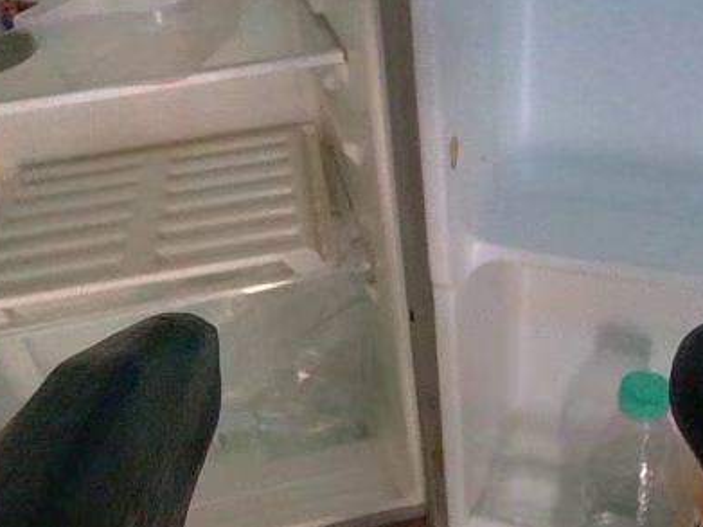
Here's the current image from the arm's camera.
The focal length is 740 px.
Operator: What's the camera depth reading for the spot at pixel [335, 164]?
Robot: It's 66.9 cm away.
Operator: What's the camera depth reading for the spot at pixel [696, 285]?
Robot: It's 30.7 cm away.
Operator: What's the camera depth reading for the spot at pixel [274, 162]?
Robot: It's 69.6 cm away.
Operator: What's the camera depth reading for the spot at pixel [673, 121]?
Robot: It's 33.7 cm away.
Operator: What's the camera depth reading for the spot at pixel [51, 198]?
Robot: It's 69.3 cm away.
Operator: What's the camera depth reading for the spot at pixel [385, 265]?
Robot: It's 49.9 cm away.
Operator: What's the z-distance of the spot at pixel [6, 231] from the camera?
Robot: It's 65.9 cm away.
